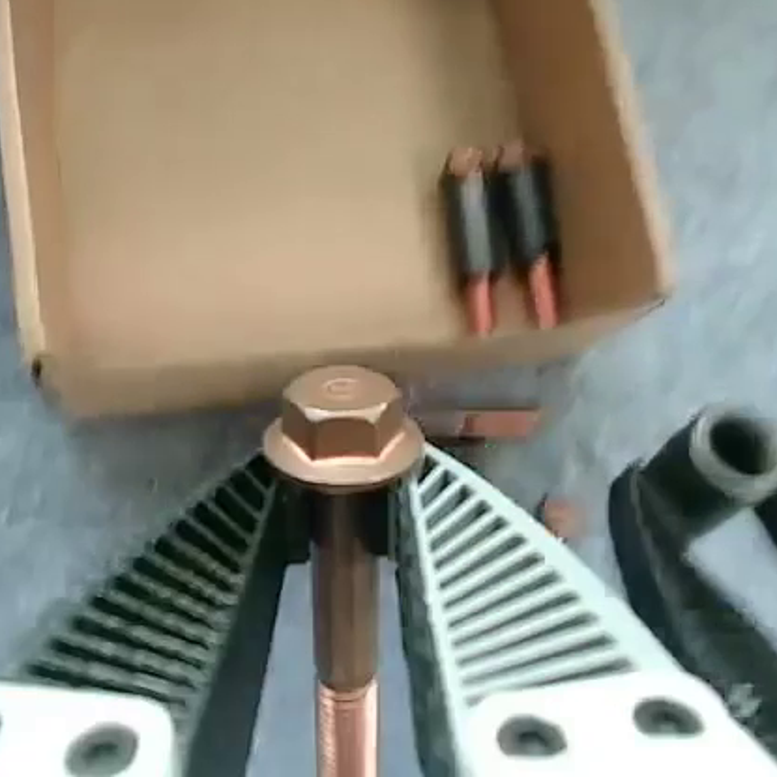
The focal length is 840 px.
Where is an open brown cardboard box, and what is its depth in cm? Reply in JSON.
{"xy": [21, 178], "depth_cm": 21.2}
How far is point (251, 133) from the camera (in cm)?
29.6
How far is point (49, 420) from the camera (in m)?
0.26
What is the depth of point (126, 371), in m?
0.21
